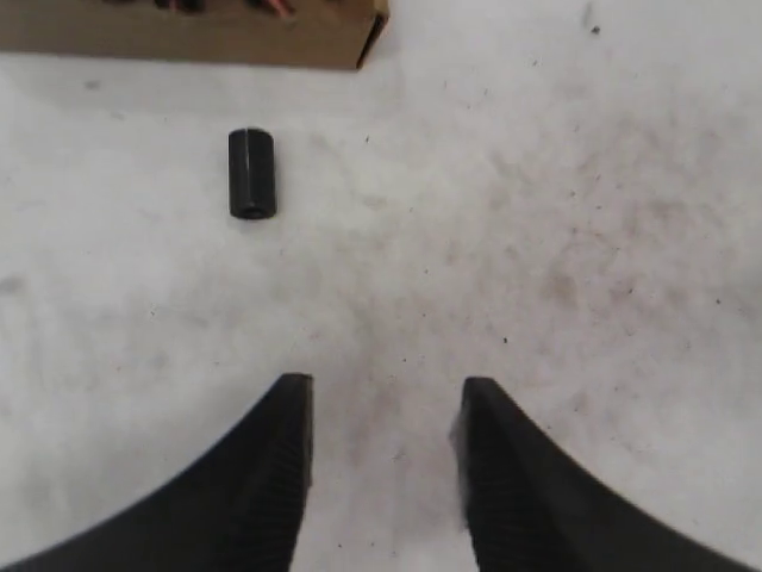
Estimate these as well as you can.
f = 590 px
Question: The loose sleeve less wide than 0.04 m?
Answer: yes

Question: What depth would a depth sensor at the camera report for the loose sleeve? Measure in m.
Answer: around 0.221 m

Question: Length of the loose sleeve (longest side)? Measure in m.
Answer: around 0.035 m

